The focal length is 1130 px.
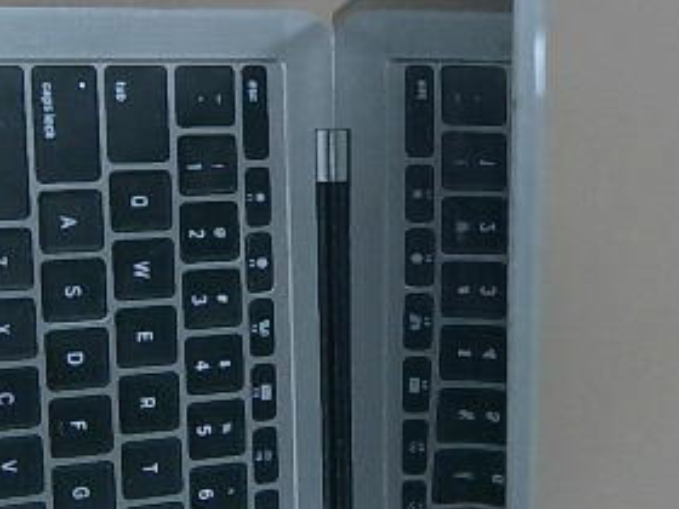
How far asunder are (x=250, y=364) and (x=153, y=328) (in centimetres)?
2.9

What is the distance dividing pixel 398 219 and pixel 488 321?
0.086m

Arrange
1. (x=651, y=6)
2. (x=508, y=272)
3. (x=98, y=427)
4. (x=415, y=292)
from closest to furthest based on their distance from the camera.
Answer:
(x=508, y=272), (x=415, y=292), (x=98, y=427), (x=651, y=6)

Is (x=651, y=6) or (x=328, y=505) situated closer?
(x=328, y=505)

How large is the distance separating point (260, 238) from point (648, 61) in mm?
153

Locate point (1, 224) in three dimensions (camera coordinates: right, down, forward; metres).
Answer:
(-0.090, -0.008, 0.307)

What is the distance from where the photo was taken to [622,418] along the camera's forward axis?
395mm

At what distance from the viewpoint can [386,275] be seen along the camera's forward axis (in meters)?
0.267

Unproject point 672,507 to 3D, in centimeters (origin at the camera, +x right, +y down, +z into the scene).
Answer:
(12.2, 9.3, 40.5)

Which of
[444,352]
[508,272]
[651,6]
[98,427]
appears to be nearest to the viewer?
[508,272]

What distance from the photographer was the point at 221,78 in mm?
319

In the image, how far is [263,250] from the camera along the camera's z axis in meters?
0.322

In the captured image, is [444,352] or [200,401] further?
[200,401]

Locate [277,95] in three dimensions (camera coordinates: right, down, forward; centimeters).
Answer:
(-1.7, -4.5, 32.2)

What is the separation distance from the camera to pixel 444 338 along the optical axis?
0.209m

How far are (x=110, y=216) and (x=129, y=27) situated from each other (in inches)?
2.07

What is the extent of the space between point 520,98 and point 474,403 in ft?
0.182

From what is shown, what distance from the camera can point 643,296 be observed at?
391mm

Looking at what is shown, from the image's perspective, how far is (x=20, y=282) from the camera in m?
0.309

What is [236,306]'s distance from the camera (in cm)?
32.2

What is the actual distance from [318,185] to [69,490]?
10.9 centimetres

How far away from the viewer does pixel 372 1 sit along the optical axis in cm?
27.1
